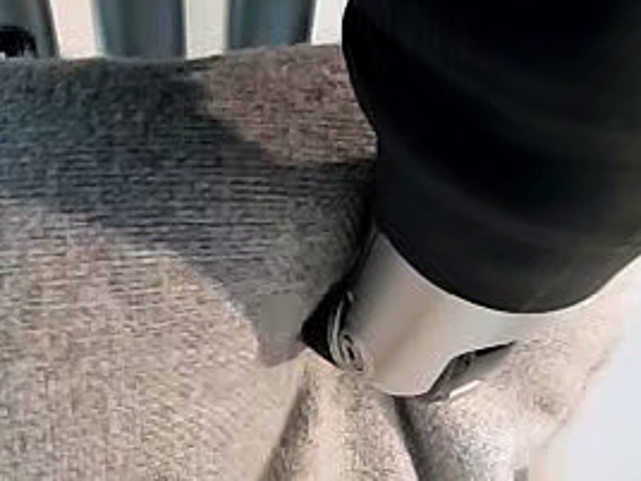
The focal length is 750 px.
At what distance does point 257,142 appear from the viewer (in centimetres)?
7.9

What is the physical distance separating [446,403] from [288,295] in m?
0.040

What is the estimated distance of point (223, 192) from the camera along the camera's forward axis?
3.03 inches

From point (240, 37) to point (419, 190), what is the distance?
8.3 centimetres

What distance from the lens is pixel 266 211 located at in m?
0.079

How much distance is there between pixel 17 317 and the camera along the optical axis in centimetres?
7.0

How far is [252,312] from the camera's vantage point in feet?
0.268

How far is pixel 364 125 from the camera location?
0.085m

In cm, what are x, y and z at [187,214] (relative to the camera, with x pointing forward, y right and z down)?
(7.5, -1.4, -0.3)

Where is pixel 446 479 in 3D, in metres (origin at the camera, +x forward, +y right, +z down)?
(0.119, 0.019, 0.037)

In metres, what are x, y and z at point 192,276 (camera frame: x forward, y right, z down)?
(0.077, -0.013, 0.004)

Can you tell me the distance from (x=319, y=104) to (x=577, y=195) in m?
0.031

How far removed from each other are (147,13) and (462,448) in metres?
0.095

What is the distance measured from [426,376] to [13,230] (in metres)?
0.052

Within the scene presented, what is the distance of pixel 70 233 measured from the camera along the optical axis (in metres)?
0.071

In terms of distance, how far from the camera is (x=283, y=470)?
3.73 inches

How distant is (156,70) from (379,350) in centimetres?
4.0

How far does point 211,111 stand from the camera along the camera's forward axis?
0.256 feet

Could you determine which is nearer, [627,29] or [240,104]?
[627,29]
